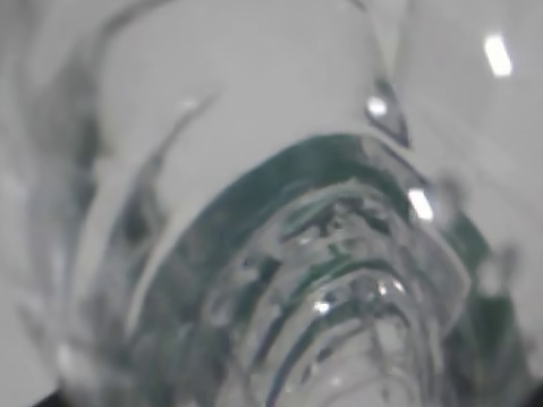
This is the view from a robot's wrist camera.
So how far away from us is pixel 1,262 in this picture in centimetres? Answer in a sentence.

The camera is separated from pixel 1,262 by 29.1 centimeters.

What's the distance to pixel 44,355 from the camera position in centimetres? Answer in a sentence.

Pixel 44,355 has a depth from the camera of 31.1 centimeters.

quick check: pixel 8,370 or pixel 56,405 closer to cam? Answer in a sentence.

When pixel 8,370 and pixel 56,405 are compared by distance to the camera, the closer is pixel 56,405.

